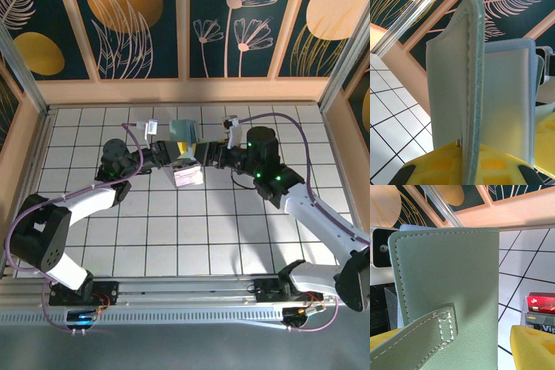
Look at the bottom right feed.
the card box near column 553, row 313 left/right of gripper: Right
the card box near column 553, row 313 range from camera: 0.29 metres
